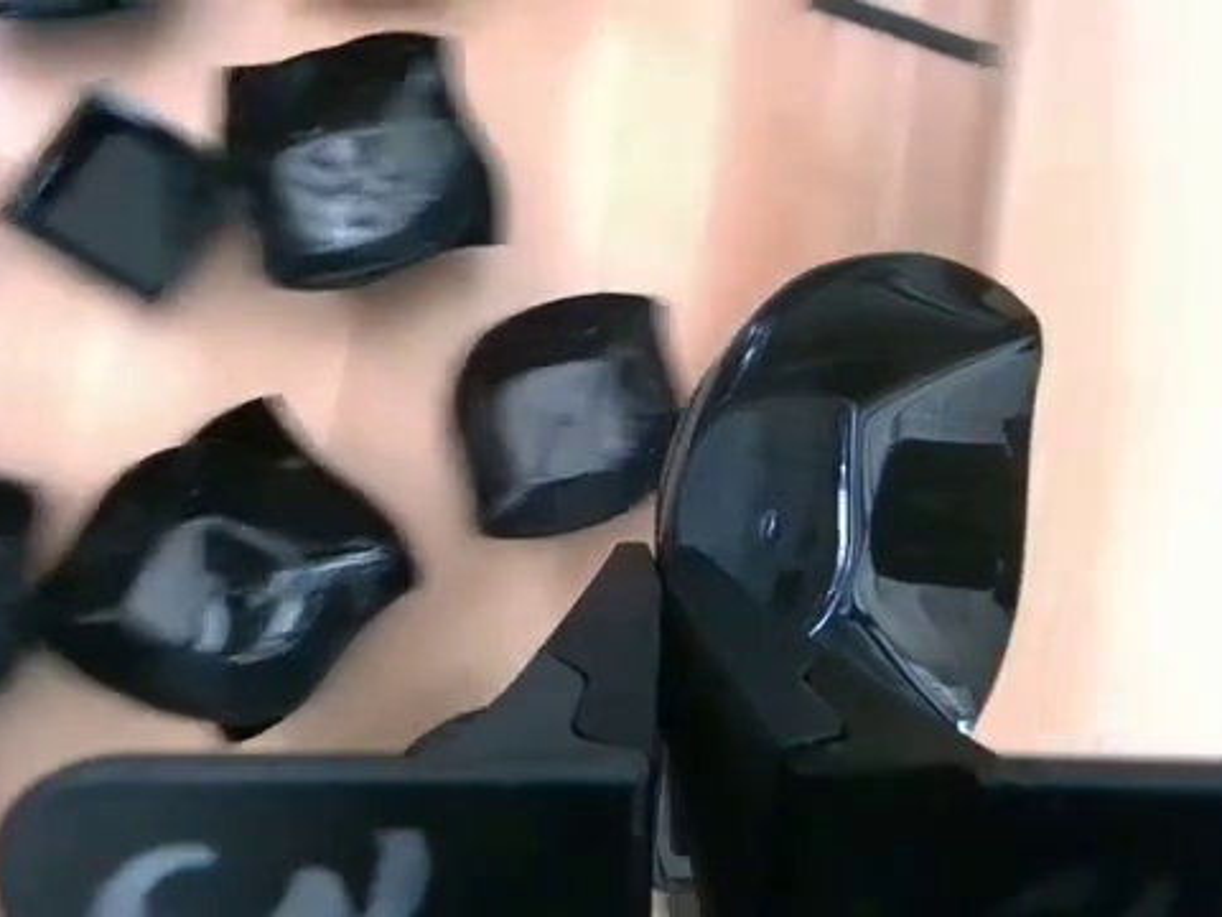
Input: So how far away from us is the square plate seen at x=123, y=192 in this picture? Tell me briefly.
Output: Depth: 30.4 cm.
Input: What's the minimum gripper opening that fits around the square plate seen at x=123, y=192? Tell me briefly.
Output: 6.4 cm
